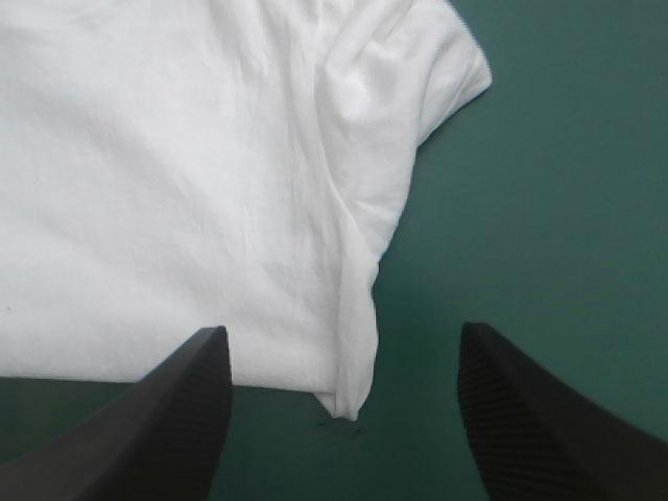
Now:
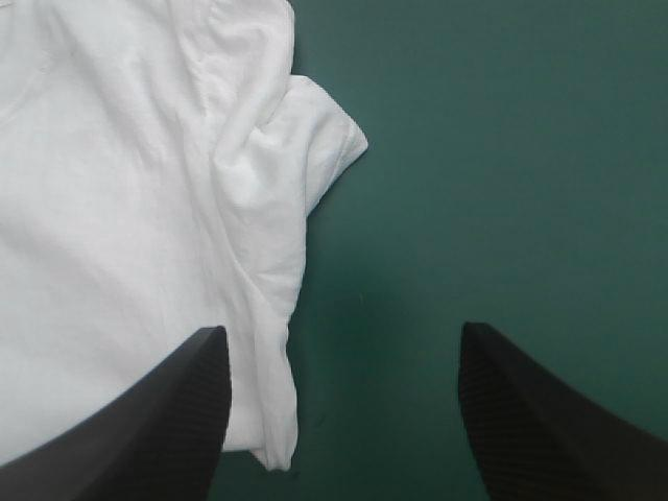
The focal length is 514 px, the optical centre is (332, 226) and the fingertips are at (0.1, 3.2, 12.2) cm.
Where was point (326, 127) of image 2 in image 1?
[452, 49]
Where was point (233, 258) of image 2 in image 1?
[329, 182]
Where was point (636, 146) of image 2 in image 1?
out of view
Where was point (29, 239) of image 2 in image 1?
[117, 138]
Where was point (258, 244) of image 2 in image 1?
[360, 168]
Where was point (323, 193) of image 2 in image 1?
[435, 127]
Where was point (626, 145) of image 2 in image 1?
out of view
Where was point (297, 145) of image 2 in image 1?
[421, 60]
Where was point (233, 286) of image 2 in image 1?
[324, 214]
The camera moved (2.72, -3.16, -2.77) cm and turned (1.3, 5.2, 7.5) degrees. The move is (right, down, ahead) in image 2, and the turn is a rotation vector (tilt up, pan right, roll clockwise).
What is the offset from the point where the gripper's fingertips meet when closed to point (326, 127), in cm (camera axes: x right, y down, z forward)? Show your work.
Same point in image 1: (452, 49)
Lens distortion: small
Without the rotation = (452, 49) rotated by (-1.3, -5.2, -7.5) degrees = (380, 54)
Disparity in y = 54 - 127 = -73 px
Pixels from centre = 54 - 226 = -172 px
Depth = (focal length * move down - pixels from centre * move ahead) / disparity = (514 * (-3.16) - (-172) * (-2.77)) / (-73) = (-1624.24 - 476.44) / (-73) = -2100.68 / (-73) = 28.8 cm
Right of the camera = (x - centre x) * depth / focal length = (326 - 332) * 28.8 / 514 = -0.3 cm
Down from the camera = (y - centre y) * depth / focal length = (127 - 226) * 28.8 / 514 = -5.5 cm
From the fingertips = (right, down, depth) - fingertips = (-0.3, -5.5, 28.8) - (0.1, 3.2, 12.2) = (-0.4, -8.7, 16.6) cm
If I closed now, would that point be between the fingertips? no
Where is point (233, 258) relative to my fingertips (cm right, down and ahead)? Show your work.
Same point in image 1: (329, 182)
Lens distortion: small
Without the rotation = (329, 182) rotated by (-1.3, -5.2, -7.5) degrees = (277, 197)
Disparity in y = 197 - 258 = -61 px
Pixels from centre = 197 - 226 = -29 px
Depth = (focal length * move down - pixels from centre * move ahead) / disparity = (514 * (-3.16) - (-29) * (-2.77)) / (-61) = (-1624.24 - 80.33) / (-61) = -1704.57 / (-61) = 27.9 cm
Right of the camera = (x - centre x) * depth / focal length = (233 - 332) * 27.9 / 514 = -5.4 cm
Down from the camera = (y - centre y) * depth / focal length = (258 - 226) * 27.9 / 514 = 1.7 cm
From the fingertips = (right, down, depth) - fingertips = (-5.4, 1.7, 27.9) - (0.1, 3.2, 12.2) = (-5.5, -1.5, 15.7) cm
If I closed now, would that point be between the fingertips? no
